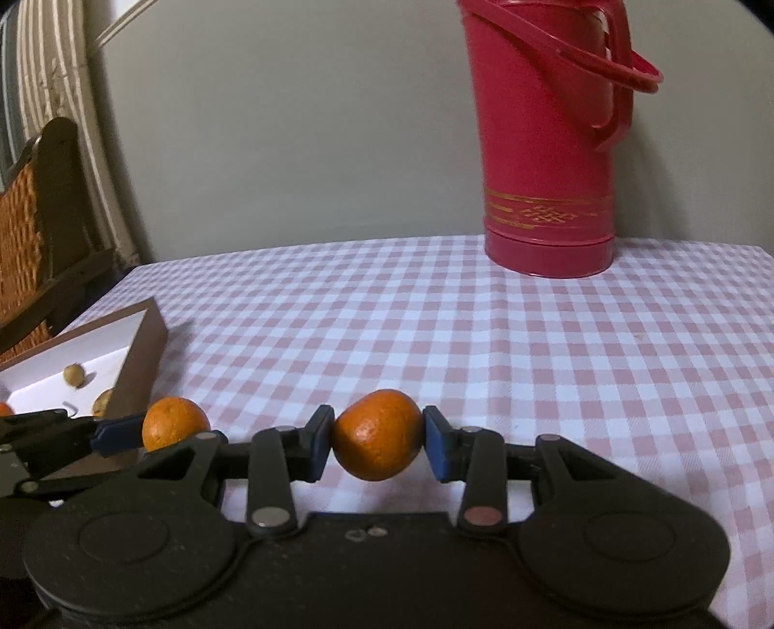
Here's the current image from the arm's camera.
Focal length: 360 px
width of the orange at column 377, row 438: 3.5 cm
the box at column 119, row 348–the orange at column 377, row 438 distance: 37.0 cm
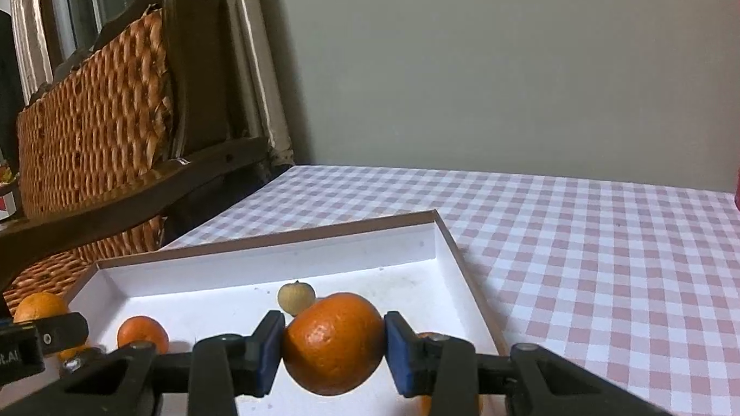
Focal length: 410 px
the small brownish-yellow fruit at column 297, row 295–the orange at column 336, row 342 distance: 17.4 cm
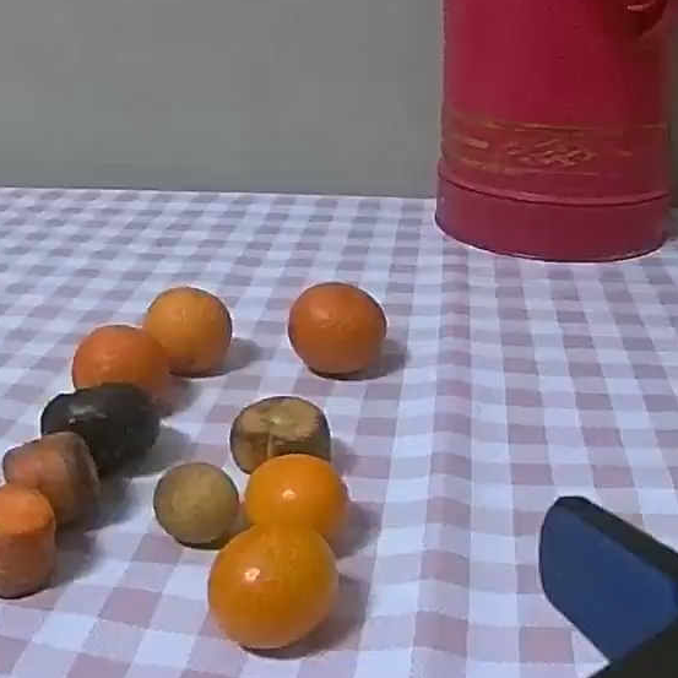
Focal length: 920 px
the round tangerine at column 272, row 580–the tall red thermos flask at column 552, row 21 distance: 37.2 cm
